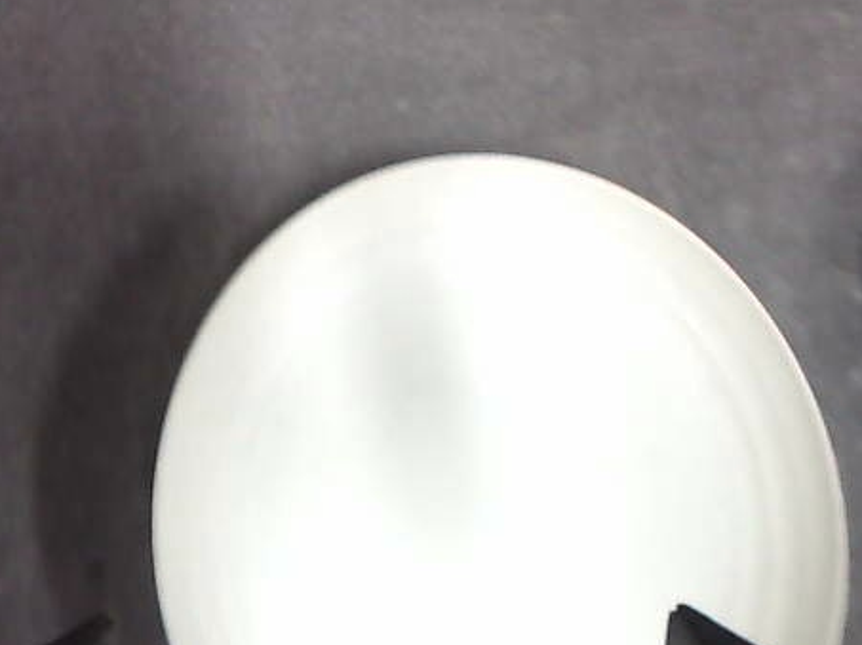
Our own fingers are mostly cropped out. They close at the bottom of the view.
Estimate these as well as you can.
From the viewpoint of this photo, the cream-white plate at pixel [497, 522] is 260 millimeters away.
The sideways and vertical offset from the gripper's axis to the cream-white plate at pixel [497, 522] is 29 millimeters to the right and 47 millimeters down.
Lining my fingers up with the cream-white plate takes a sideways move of 29 millimeters to the right.
